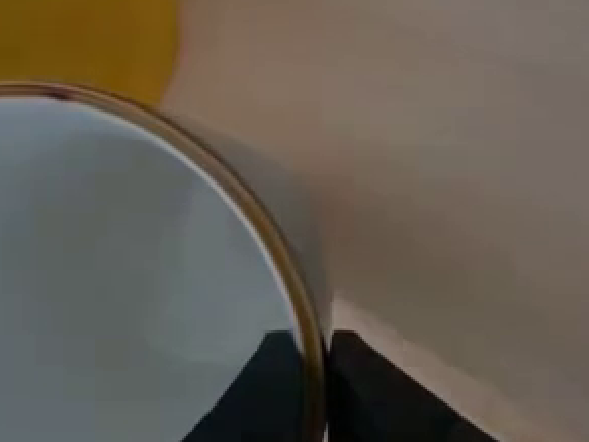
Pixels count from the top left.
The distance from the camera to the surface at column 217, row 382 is fourteen centimetres.
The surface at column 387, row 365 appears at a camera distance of nine centimetres.
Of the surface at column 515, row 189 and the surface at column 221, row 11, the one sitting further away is the surface at column 221, row 11.
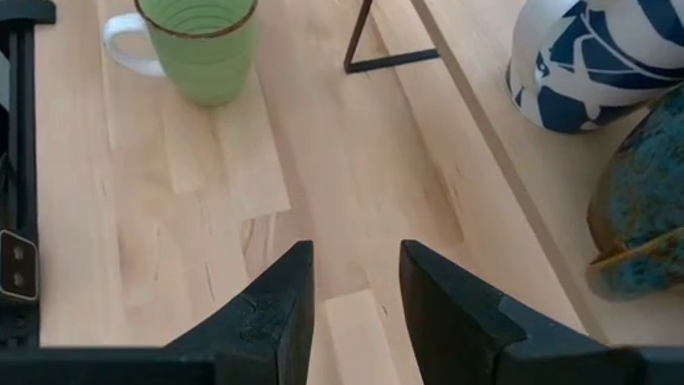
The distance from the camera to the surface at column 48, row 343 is thirty centimetres.
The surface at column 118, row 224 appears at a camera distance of thirty-four centimetres.
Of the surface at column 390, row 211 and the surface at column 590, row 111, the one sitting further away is the surface at column 390, row 211.
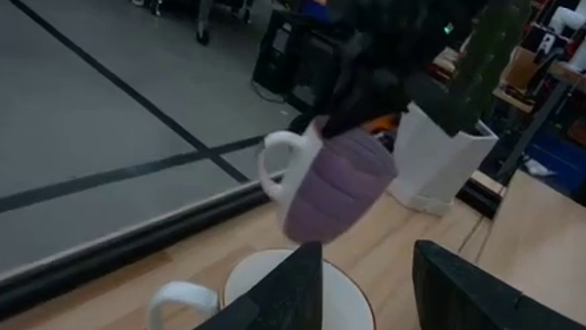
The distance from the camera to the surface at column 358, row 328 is twenty-four centimetres.
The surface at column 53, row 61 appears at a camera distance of two hundred fifty-eight centimetres.
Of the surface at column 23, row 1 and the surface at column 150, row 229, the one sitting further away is the surface at column 23, row 1.
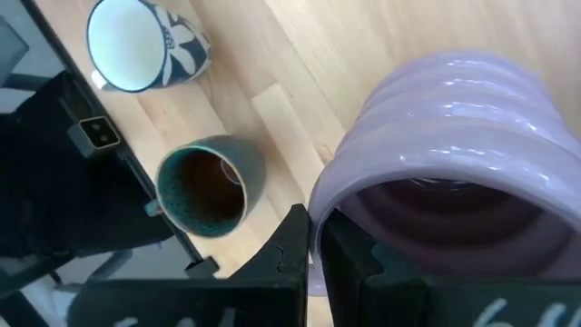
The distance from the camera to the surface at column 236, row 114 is thirty-eight centimetres.
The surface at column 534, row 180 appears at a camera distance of seven centimetres.
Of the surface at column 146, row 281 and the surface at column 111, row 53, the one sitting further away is the surface at column 111, row 53.
